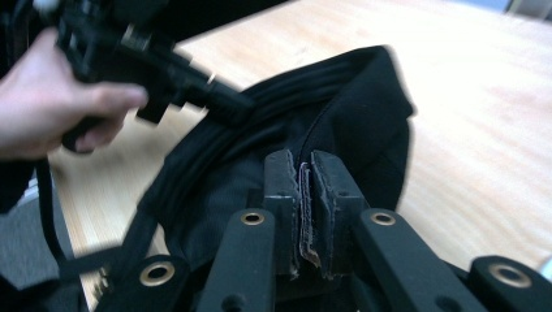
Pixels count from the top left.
How distant is the surface at column 317, row 173 from the black fabric near column 352, row 109?
Answer: 70 mm
The surface at column 530, row 228 from the surface at column 172, row 72, distance?
Answer: 260 mm
Where along the depth axis is the black fabric near column 352, row 109, counting from the camera?
Answer: 153 mm
